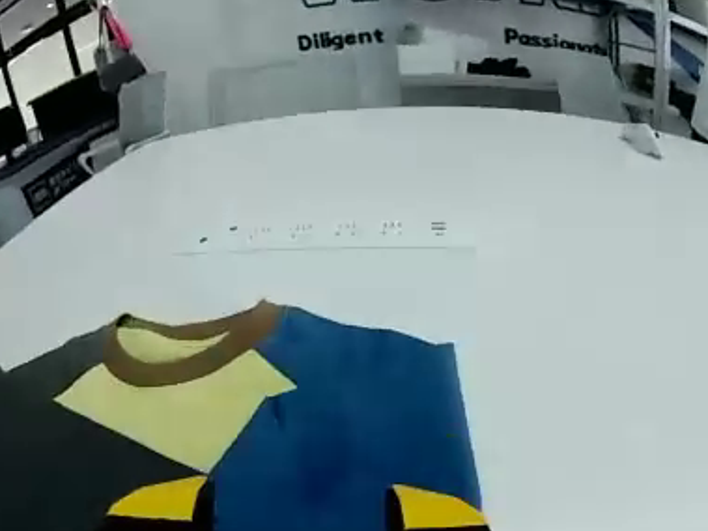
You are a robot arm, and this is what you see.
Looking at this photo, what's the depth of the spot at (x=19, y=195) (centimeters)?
159.8 centimeters.

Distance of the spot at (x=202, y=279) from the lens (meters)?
0.374 meters.

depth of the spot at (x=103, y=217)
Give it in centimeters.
62.3 centimeters.

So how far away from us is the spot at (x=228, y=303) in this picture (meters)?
0.331 meters.

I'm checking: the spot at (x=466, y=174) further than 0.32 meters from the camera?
Yep.

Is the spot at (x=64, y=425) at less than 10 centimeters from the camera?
Nope.

